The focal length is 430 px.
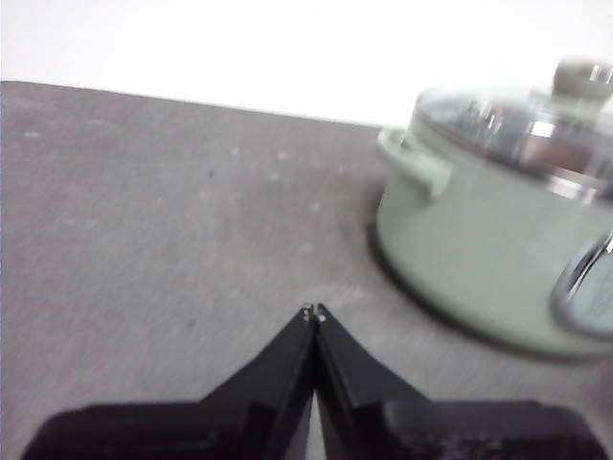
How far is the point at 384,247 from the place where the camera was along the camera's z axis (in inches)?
15.31

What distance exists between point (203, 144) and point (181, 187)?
0.455ft

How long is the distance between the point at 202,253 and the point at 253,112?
0.435m

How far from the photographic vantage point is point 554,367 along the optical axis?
0.329m

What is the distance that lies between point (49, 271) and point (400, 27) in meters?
0.645

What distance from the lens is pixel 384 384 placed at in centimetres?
8.4

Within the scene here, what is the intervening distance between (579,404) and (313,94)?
0.618m

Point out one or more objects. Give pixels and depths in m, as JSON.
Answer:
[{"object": "steamer", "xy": [479, 249], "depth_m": 0.301}]

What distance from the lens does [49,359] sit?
0.844 feet

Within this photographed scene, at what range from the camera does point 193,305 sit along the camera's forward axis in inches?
12.56

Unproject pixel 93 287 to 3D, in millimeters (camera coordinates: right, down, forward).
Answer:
(-159, 41, 314)

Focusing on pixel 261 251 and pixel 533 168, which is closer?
pixel 533 168

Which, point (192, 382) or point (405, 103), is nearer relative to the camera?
point (192, 382)

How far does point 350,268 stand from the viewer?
394 mm

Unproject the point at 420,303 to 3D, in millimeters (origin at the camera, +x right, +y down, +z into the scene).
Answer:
(91, 62, 368)

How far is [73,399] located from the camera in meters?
0.239

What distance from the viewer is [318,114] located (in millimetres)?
789

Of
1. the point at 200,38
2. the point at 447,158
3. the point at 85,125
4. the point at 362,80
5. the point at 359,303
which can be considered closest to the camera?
the point at 447,158
